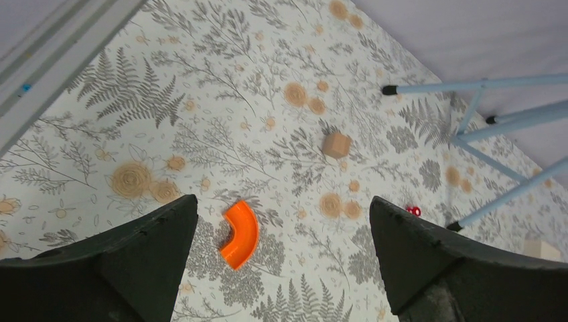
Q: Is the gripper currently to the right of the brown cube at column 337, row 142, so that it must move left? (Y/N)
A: N.
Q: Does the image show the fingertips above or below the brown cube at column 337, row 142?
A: Below.
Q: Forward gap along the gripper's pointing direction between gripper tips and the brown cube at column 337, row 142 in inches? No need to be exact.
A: 9
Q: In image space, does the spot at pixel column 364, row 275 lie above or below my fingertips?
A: Below.
